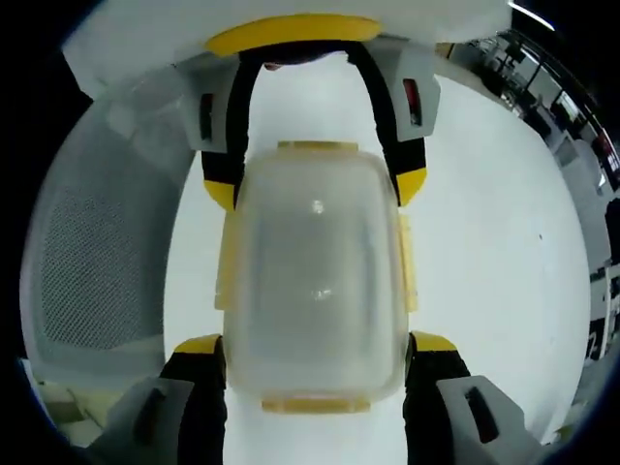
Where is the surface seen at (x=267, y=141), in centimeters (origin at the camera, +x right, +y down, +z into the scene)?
(-5.7, -12.4, 23.8)

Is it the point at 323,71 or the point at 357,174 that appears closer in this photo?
the point at 357,174

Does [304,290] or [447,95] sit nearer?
[304,290]

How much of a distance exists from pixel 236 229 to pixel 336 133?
0.197 meters

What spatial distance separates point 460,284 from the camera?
0.182 meters

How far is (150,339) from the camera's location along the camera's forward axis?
155mm

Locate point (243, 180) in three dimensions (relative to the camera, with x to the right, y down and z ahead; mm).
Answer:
(-47, -40, 131)

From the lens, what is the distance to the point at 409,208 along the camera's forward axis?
209 millimetres

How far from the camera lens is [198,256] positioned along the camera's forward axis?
189 mm

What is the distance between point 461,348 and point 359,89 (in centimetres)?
41.8

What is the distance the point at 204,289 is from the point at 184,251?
1.94 inches

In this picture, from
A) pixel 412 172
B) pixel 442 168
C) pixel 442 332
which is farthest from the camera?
pixel 442 168

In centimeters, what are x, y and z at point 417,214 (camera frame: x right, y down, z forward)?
(11.6, -2.7, 20.7)

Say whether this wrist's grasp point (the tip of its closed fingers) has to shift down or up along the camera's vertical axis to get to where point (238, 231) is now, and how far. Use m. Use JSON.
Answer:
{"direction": "up", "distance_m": 0.060}

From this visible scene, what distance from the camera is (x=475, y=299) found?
0.575ft

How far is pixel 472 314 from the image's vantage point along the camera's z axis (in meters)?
0.170

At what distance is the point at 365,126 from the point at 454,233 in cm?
18.6

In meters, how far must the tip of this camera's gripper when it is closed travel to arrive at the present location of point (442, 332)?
0.135

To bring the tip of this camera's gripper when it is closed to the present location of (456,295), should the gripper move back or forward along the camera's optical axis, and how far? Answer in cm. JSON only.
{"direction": "forward", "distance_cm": 5.0}

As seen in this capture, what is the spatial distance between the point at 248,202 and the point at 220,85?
0.077 metres

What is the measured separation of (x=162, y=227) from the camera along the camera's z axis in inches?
8.04

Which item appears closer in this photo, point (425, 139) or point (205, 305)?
point (205, 305)

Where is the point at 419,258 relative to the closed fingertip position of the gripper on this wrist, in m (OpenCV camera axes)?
(0.099, -0.036, 0.063)

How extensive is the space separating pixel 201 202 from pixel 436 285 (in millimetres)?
272

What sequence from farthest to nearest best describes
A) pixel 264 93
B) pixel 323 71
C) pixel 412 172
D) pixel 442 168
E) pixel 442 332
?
pixel 323 71 → pixel 264 93 → pixel 442 168 → pixel 442 332 → pixel 412 172

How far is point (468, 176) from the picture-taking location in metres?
0.231

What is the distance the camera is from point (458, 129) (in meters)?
0.271
